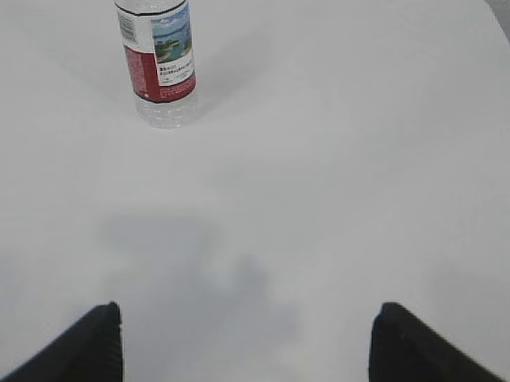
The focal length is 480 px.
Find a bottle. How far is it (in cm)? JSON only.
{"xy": [158, 59], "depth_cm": 42.1}
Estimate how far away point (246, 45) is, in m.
0.58
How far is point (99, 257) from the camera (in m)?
0.39
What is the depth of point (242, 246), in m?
0.40
